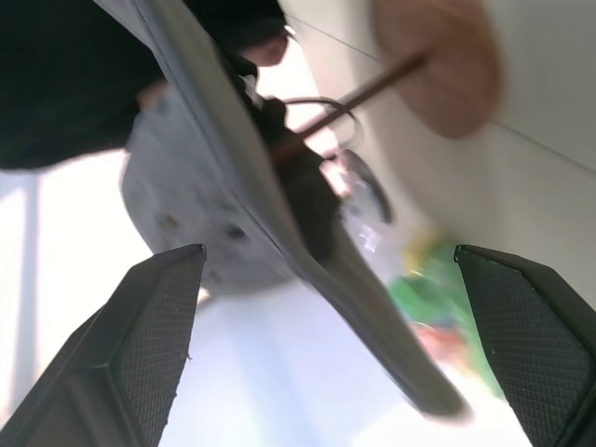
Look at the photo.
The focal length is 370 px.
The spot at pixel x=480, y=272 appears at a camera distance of 92 mm.
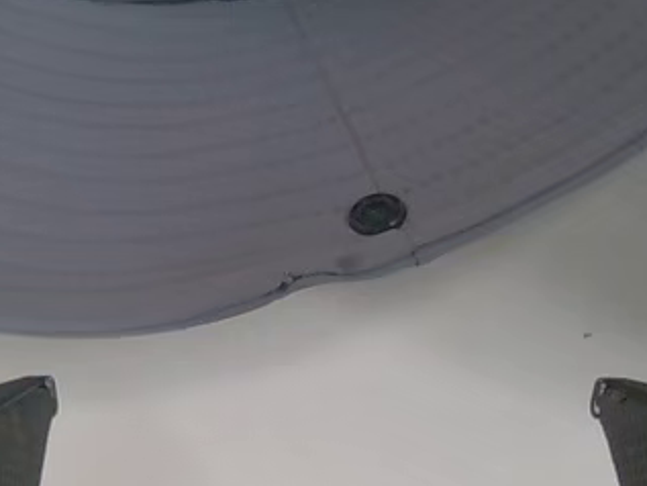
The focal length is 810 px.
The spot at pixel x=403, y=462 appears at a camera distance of 167 mm.
